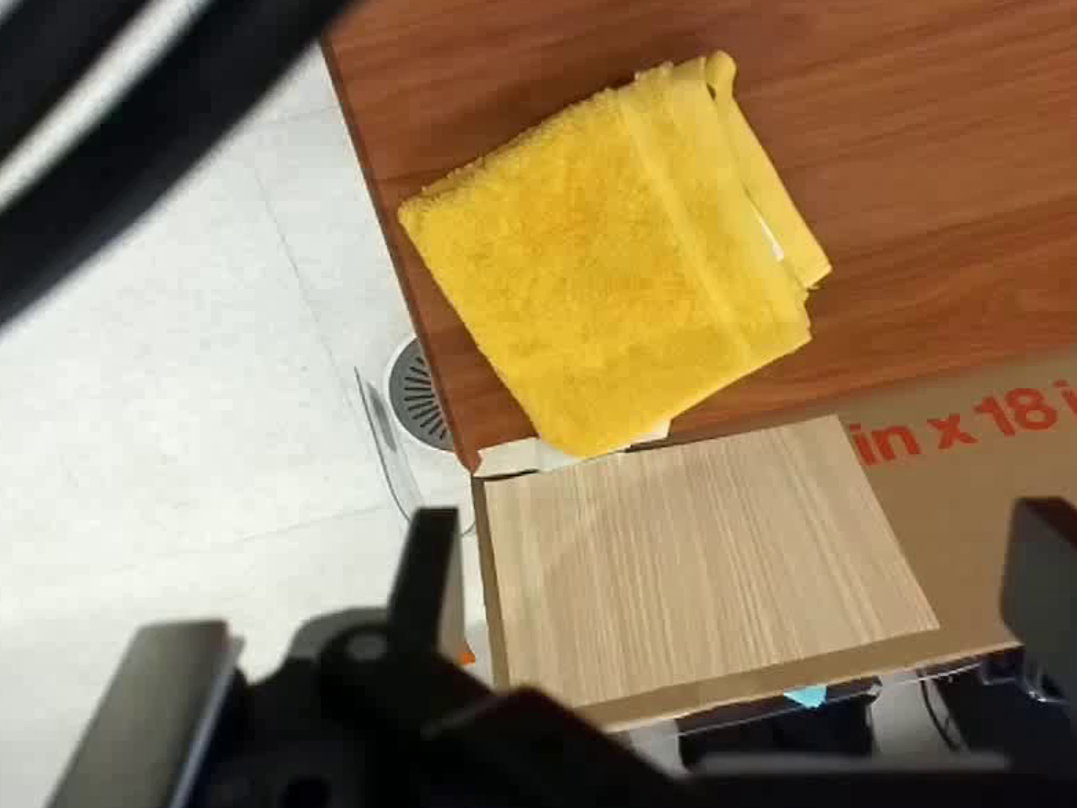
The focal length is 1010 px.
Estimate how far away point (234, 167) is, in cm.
128.1
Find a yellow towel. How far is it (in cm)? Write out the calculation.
Location: (621, 288)
Opposite edges: (478, 343), (776, 174)
Size in pixels = √((776 − 478)² + (343 − 174)²) = 343 px
Real size ≈ 17.5 cm
Depth = focal length × real size / size in pixels = 1010 × 17.5 / 343 = 51.5 cm
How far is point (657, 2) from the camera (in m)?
0.46
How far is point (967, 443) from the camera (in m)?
0.58
